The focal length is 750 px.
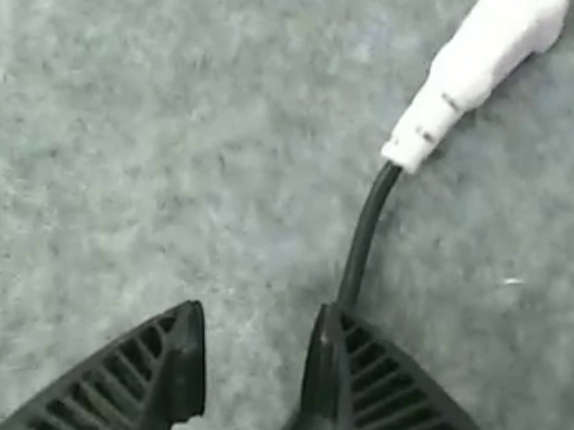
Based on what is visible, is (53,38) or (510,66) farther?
(53,38)

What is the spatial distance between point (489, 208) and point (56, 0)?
0.114 meters

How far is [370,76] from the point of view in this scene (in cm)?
16.2

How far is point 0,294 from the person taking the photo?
17.1cm

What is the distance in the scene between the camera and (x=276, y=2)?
0.170 metres

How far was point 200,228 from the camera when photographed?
0.163 metres

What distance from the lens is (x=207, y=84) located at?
16.9 cm

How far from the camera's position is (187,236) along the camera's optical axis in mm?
163

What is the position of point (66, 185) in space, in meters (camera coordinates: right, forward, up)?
(-0.052, 0.172, 0.007)

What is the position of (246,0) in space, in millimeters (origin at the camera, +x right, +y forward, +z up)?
(-9, 171, 49)

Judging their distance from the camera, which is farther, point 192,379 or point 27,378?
point 27,378

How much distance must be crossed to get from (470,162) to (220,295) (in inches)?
2.30

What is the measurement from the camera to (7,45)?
0.602ft

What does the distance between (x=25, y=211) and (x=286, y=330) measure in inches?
2.70

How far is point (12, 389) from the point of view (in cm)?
16.5

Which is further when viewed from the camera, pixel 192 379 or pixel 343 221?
pixel 343 221

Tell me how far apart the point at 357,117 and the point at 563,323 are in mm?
57

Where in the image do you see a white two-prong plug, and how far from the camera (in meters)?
(489, 42), 0.144 meters
